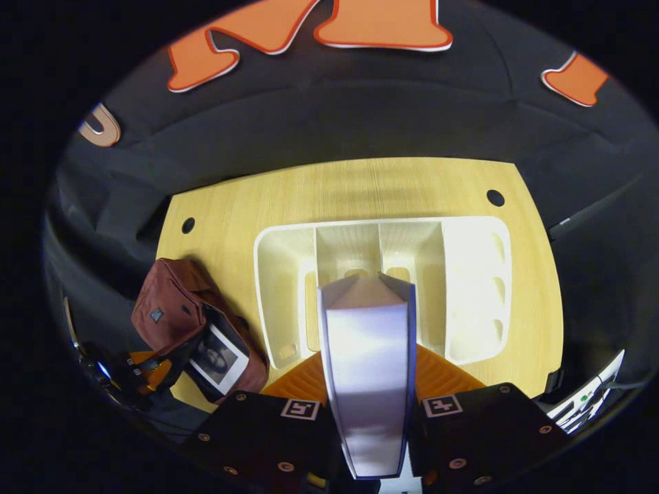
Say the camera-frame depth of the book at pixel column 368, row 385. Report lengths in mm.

Approx. 66 mm.

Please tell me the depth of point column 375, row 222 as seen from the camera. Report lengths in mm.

Approx. 254 mm.

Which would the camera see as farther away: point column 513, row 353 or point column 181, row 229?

Point column 181, row 229.

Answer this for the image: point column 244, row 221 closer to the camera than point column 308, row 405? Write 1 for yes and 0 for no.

0

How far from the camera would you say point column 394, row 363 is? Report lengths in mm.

Approx. 66 mm.

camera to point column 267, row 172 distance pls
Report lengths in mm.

Approx. 560 mm.

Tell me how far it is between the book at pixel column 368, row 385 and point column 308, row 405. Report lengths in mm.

Approx. 26 mm.

